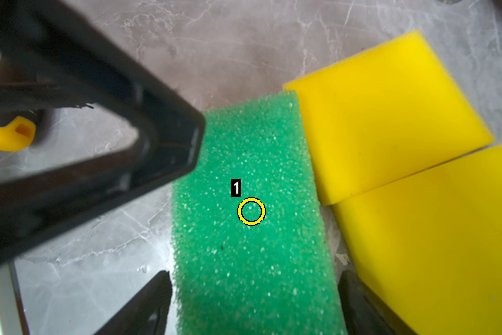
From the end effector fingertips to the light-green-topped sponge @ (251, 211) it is 3.4 centimetres.
